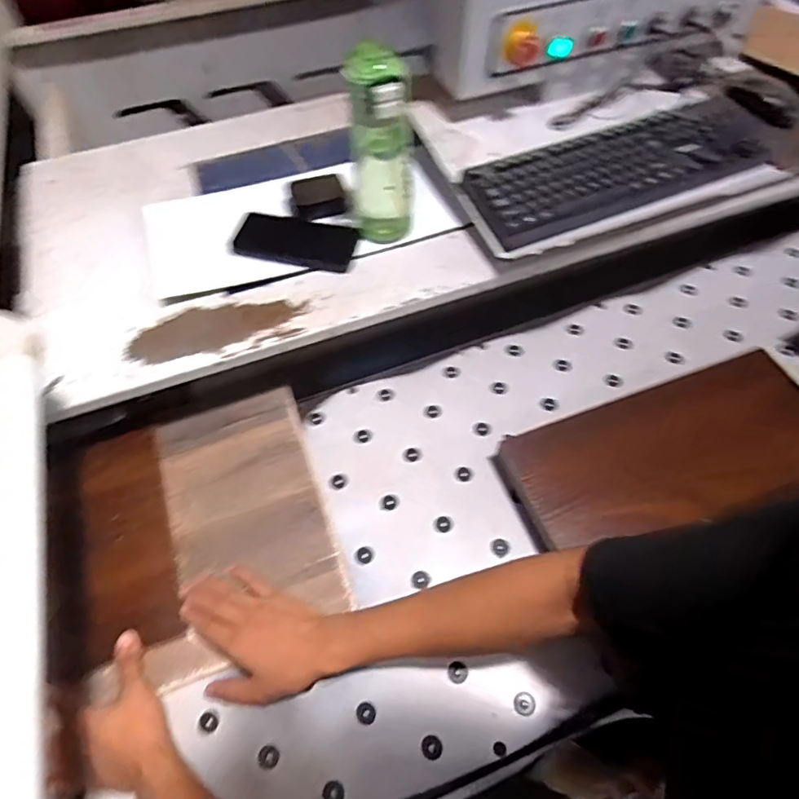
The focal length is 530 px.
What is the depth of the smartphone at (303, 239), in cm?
73.0
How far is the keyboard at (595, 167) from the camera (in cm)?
72.8
